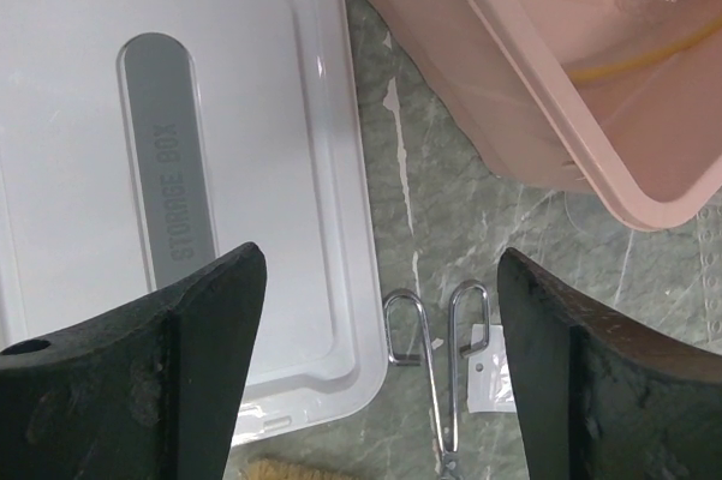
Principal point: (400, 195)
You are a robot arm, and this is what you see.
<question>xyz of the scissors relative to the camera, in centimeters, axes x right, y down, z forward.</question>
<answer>(3.0, 16.2, 34.8)</answer>
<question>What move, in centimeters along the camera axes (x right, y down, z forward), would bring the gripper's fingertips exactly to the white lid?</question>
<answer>(-13.6, -8.3, 11.9)</answer>
